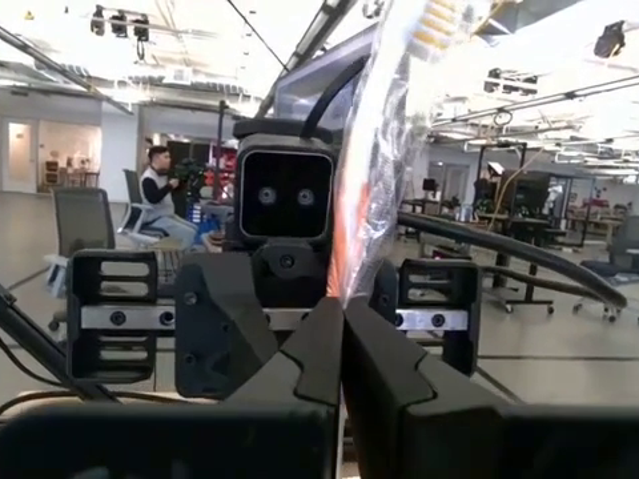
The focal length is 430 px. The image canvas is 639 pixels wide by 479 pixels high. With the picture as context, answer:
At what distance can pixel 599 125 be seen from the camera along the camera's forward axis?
4.981m

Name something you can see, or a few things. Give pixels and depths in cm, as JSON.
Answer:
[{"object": "toothbrush", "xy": [386, 147], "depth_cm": 11.3}]

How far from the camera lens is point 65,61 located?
452.1 centimetres

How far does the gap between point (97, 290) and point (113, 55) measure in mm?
5304

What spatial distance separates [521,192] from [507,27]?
166.6 cm

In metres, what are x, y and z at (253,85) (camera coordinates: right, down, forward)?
(-0.739, -1.713, 4.796)

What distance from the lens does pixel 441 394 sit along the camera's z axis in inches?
2.40

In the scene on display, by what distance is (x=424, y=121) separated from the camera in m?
0.113

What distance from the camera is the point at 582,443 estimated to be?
36 millimetres

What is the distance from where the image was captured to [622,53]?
4.315 metres

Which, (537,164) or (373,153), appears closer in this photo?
(373,153)

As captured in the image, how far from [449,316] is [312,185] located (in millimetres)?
89

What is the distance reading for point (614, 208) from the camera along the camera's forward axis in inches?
199.88

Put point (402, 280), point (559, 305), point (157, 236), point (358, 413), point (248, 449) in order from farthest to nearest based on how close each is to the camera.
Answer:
point (559, 305) → point (157, 236) → point (402, 280) → point (358, 413) → point (248, 449)

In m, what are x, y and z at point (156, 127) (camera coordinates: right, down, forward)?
(-1.812, -1.248, 4.715)

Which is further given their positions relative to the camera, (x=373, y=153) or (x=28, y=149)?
(x=28, y=149)

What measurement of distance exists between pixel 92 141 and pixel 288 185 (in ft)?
17.012

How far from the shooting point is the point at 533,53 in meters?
4.552
